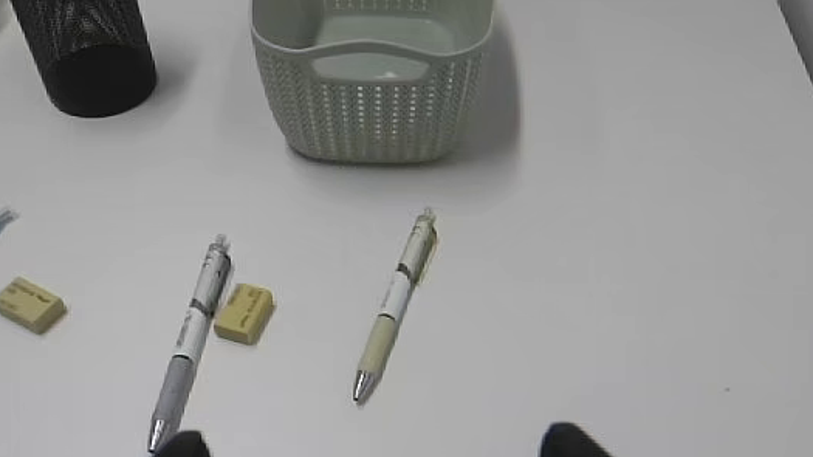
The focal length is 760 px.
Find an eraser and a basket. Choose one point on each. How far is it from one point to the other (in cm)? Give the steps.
Eraser: pixel (22, 302), depth: about 41.6 cm
Basket: pixel (370, 70), depth: about 46.5 cm
Gap across the image: about 23.7 cm
Depth gap = 46.5 - 41.6 = 4.9 cm
Total distance = sqrt(gap across the image^2 + depth gap^2) = sqrt(23.7^2 + 4.9^2) = 24.2 cm
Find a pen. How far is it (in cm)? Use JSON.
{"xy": [421, 240], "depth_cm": 44.9}
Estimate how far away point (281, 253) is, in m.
0.454
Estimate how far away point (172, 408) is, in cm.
38.0
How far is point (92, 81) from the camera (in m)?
0.517
